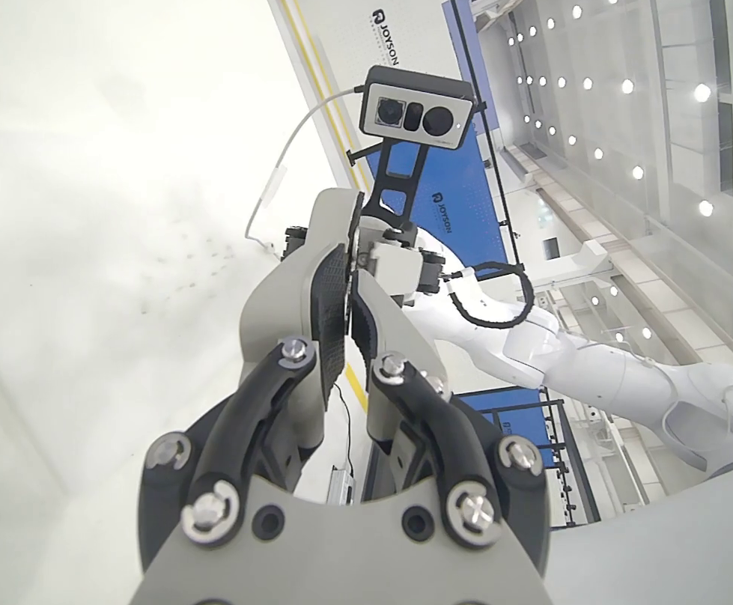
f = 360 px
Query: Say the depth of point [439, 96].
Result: 19.7 centimeters
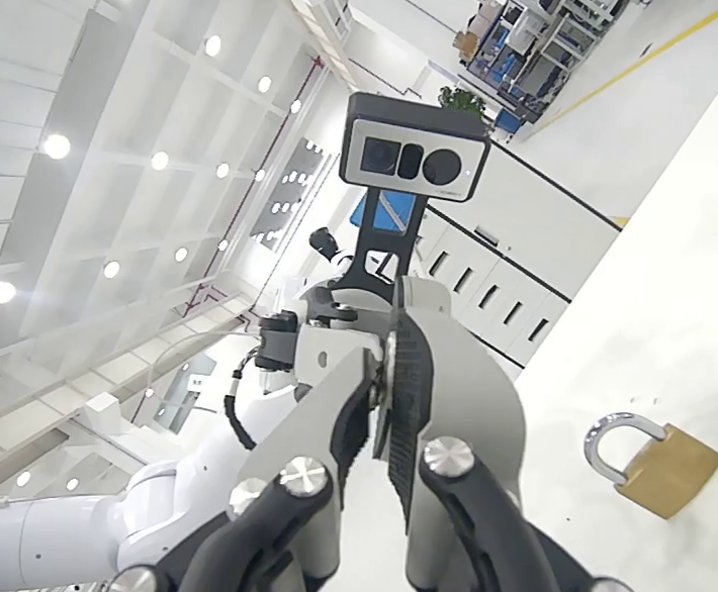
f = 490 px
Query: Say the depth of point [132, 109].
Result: 408.6 centimeters
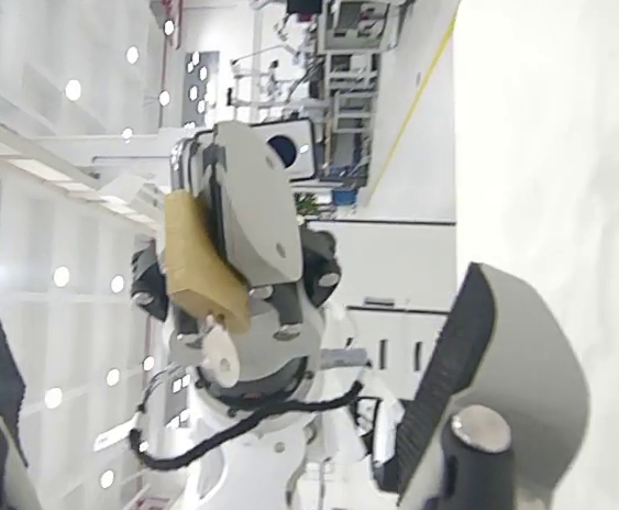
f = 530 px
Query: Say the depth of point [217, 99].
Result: 564.8 centimeters
